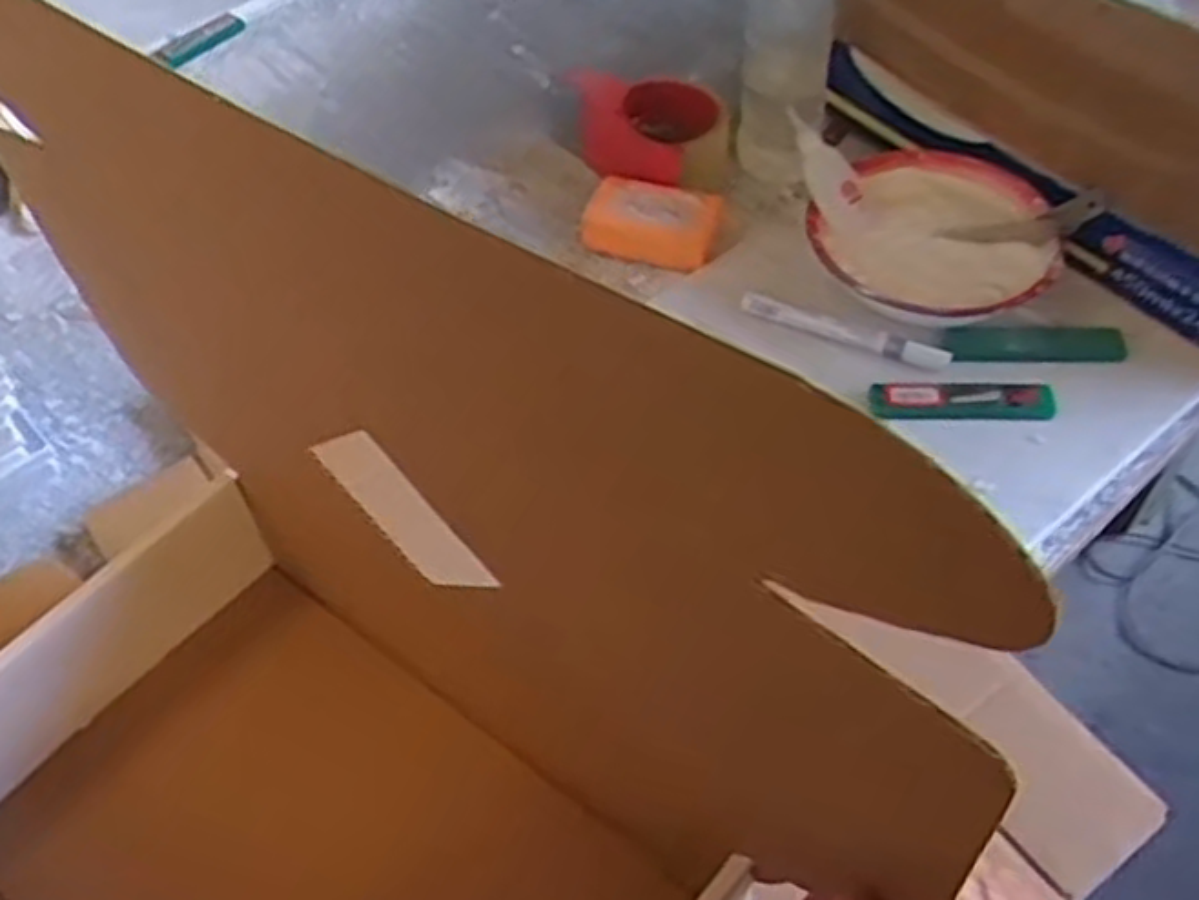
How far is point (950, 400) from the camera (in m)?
0.717
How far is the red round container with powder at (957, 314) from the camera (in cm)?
77.6
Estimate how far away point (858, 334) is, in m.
0.755
